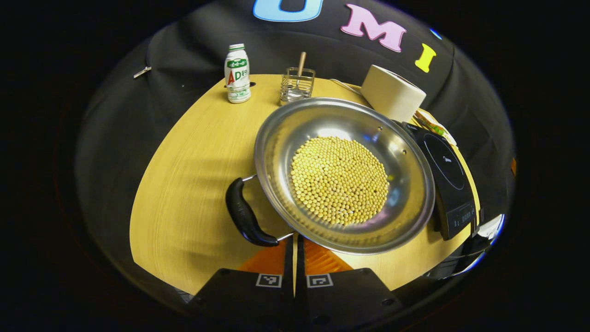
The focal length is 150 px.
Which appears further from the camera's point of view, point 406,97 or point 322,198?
point 406,97

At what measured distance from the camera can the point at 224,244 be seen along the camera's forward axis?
0.15 meters

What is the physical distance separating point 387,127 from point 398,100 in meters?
0.17

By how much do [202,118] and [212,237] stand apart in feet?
1.01

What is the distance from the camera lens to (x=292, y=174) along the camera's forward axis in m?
0.21

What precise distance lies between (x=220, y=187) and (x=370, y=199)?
23.2 centimetres

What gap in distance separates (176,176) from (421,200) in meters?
0.42

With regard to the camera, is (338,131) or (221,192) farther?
(338,131)

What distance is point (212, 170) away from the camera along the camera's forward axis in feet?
0.71

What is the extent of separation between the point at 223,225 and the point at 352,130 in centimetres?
28.9

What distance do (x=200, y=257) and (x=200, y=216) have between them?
0.07 meters

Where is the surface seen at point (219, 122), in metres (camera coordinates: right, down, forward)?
(-0.179, -0.121, 0.290)

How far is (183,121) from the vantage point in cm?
27.7

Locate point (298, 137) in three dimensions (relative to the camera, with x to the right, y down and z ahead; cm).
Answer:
(0.1, -5.9, 24.2)

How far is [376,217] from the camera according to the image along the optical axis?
189 millimetres

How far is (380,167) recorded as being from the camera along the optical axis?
248 mm

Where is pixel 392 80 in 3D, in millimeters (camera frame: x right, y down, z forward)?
(267, -287, 281)

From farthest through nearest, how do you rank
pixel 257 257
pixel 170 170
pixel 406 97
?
pixel 406 97 > pixel 170 170 > pixel 257 257

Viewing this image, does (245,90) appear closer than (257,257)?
No

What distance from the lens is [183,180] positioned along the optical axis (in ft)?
0.64

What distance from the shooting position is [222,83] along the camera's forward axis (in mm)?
430

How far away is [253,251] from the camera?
0.513 ft

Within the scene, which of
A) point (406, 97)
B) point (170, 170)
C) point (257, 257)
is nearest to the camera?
point (257, 257)
